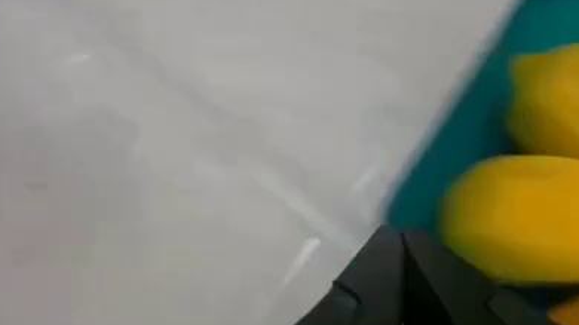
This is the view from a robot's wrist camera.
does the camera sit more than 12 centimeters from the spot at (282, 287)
yes
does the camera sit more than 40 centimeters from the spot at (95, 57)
no
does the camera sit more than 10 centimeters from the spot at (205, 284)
yes
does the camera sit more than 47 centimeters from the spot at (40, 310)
no
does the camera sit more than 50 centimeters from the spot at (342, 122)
no
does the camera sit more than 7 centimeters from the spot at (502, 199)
yes
